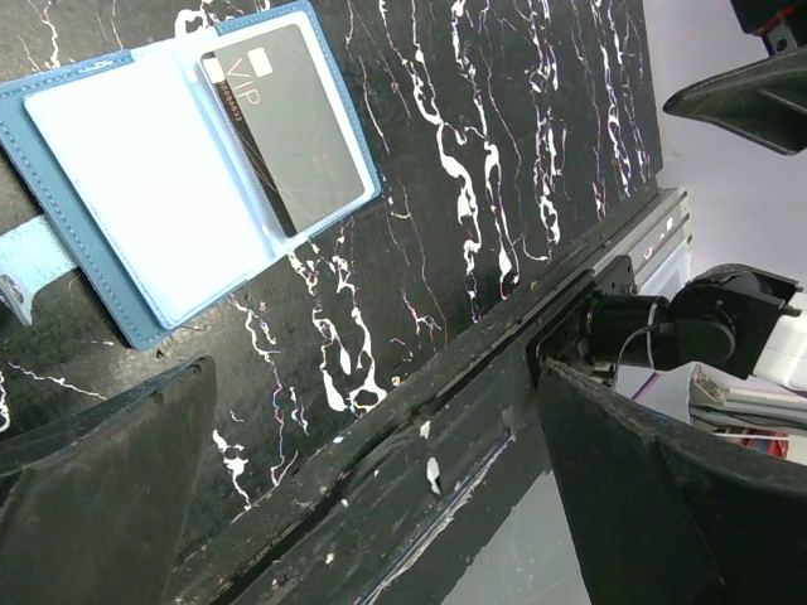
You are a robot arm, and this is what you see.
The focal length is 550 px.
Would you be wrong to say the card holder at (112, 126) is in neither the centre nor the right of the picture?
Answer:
No
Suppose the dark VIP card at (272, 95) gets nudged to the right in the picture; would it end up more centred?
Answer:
Yes
